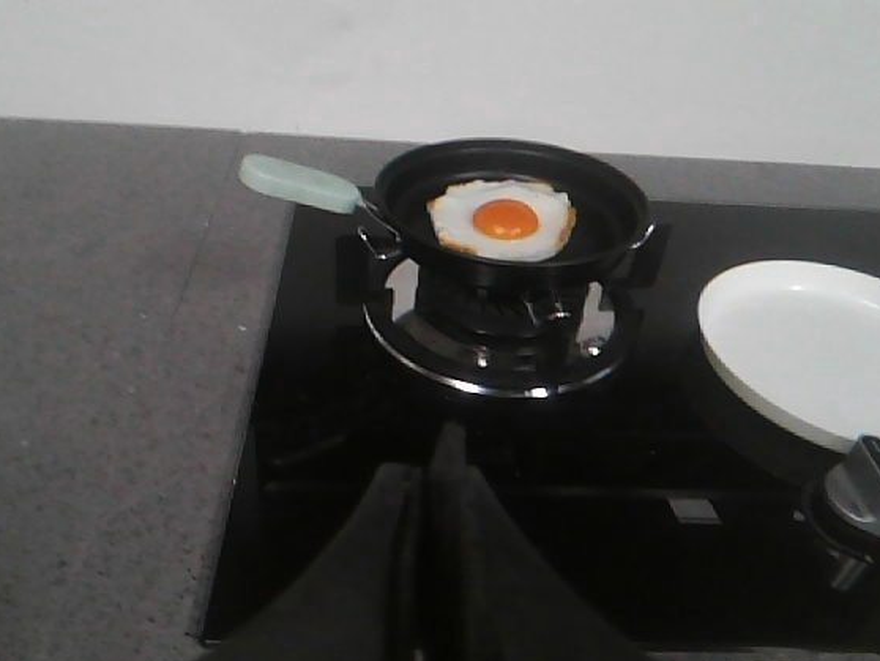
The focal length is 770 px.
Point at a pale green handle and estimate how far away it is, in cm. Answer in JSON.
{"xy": [297, 185], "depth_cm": 40.7}
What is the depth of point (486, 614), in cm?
7.7
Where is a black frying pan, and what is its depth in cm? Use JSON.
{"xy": [606, 212], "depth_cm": 49.4}
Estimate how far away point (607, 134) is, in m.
0.739
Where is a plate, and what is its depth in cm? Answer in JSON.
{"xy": [825, 352], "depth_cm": 50.1}
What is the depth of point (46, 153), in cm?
65.1
